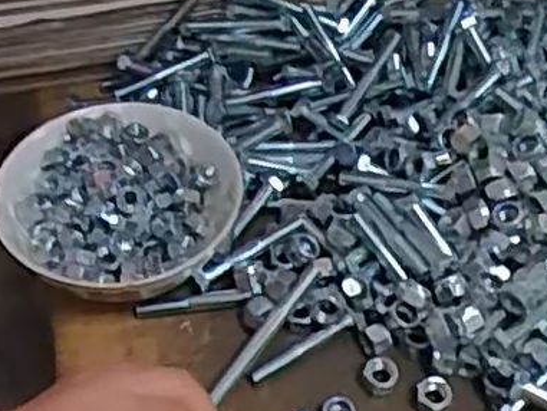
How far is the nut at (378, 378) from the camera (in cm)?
47.6
